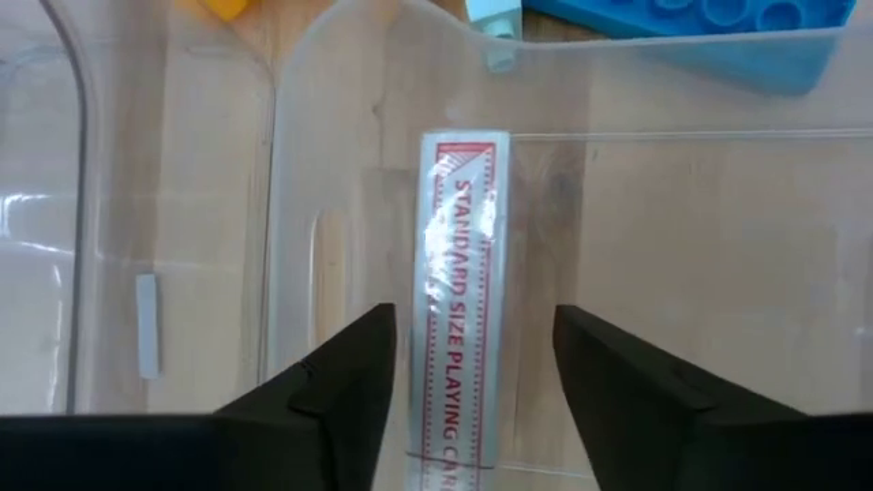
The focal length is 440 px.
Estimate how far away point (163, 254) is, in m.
0.19
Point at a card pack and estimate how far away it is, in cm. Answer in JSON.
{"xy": [461, 273], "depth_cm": 9.1}
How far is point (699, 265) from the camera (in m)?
0.15
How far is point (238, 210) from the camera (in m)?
0.18
